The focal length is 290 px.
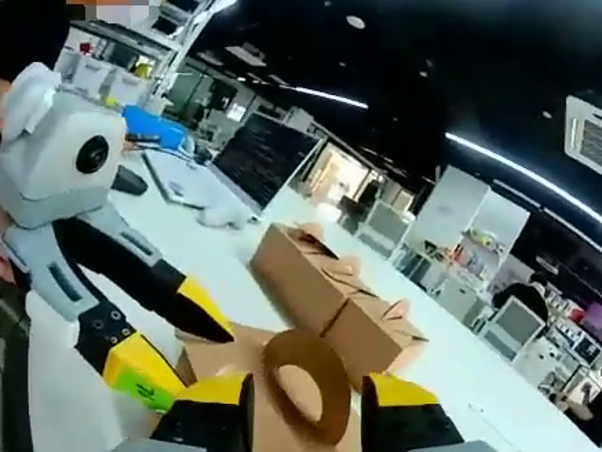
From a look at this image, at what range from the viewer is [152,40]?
61.88 inches

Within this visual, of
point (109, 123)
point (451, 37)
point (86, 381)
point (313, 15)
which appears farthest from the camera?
point (313, 15)

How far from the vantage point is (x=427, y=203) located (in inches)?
200.76

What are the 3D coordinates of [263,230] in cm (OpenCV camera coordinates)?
(-9.1, 1.2, 70.8)

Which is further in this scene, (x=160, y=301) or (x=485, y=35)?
(x=485, y=35)

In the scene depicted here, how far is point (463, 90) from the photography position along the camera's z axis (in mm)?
2760

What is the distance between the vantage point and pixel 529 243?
4.29 metres

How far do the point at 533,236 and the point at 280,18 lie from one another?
5801 mm

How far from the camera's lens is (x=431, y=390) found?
38.8 centimetres

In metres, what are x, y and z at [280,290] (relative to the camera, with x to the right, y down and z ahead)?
(-0.032, 0.097, 0.432)

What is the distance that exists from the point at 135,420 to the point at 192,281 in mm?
114

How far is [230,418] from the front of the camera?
7.1 cm

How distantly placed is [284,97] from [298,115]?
0.48 meters

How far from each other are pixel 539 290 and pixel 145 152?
9.750 feet

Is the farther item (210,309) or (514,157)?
(514,157)

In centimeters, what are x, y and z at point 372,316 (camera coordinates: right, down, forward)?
(8.6, 10.8, 33.0)

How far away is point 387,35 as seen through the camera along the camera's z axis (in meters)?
2.66

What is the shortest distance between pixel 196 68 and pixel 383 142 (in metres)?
4.25

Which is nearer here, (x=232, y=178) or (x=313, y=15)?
(x=232, y=178)

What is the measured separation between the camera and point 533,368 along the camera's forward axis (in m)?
1.94

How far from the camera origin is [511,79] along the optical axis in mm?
1957

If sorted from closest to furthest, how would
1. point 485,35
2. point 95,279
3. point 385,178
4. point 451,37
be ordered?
point 95,279 → point 485,35 → point 451,37 → point 385,178

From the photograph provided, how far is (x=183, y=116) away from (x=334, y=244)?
18.860ft
